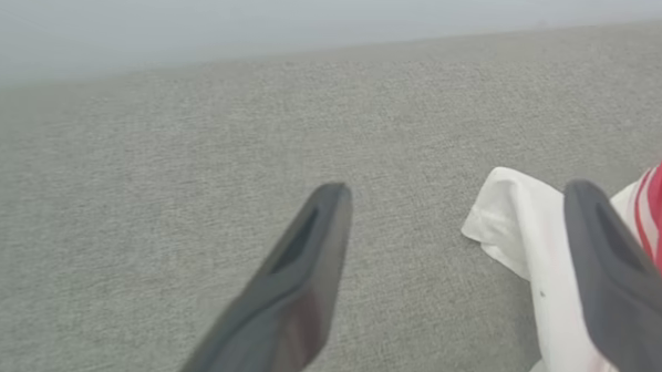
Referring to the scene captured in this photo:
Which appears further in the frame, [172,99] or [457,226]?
[172,99]

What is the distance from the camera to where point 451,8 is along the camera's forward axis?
1.868 ft

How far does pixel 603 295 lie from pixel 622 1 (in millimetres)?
657

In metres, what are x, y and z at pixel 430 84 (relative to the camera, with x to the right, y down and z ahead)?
(0.066, -0.070, 0.368)

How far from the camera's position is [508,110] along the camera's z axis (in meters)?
0.338

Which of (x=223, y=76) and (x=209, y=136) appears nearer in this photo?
(x=209, y=136)

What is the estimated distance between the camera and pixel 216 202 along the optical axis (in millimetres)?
297

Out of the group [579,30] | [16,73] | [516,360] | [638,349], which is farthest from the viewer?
[16,73]

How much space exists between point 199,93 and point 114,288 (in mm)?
153

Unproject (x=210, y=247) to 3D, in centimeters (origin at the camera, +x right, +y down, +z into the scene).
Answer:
(-5.4, 2.8, 27.6)

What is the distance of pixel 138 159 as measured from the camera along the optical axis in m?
0.326

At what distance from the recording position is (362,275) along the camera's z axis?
257 mm

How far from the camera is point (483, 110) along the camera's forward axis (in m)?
0.339

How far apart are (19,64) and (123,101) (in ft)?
0.733

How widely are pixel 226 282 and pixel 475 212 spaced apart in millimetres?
120

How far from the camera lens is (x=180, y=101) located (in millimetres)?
370

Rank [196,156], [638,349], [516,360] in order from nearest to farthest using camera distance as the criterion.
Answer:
[638,349]
[516,360]
[196,156]

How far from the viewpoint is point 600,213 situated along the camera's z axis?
0.277ft

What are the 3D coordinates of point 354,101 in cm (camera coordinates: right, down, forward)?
(1.5, -5.5, 35.7)

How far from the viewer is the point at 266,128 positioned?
0.339 metres

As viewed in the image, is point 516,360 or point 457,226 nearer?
point 516,360

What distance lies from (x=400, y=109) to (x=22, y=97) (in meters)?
0.232

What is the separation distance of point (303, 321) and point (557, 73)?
0.350m
